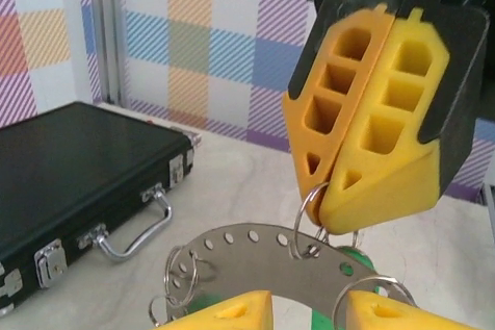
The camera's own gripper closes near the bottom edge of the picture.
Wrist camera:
| approach-axis distance from the gripper tips to the metal handle (cm) | 35.6 |
| forward distance from the jaw tips along the gripper's axis to the black case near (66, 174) (cm) | 31.6 |
| the metal handle lateral side vs the fingertips | left |
| the black case L-R distance from jaws (cm) | 25.7 left |
